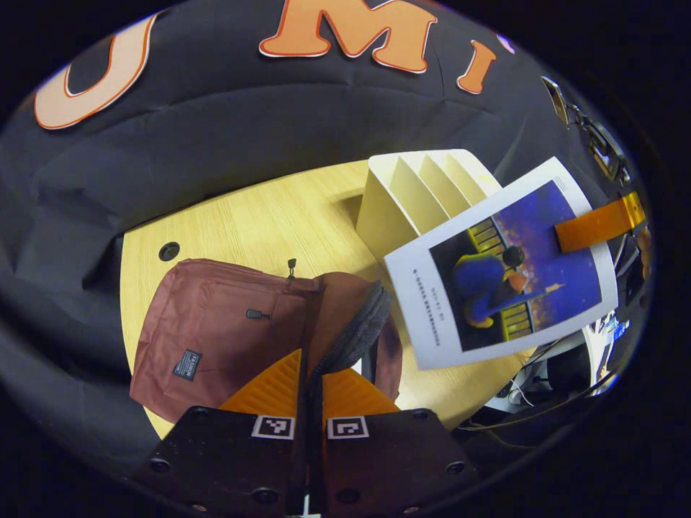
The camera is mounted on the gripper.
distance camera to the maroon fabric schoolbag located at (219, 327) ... 11.1 inches
